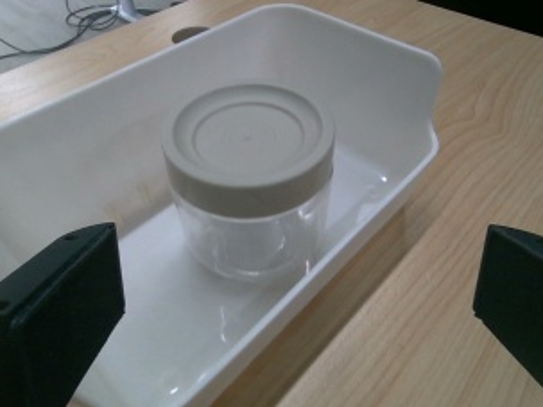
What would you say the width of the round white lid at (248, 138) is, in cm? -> 7.2 cm
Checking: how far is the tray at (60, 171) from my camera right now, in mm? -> 208 mm
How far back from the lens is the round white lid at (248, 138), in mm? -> 178 mm
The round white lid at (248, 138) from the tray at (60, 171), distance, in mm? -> 107 mm
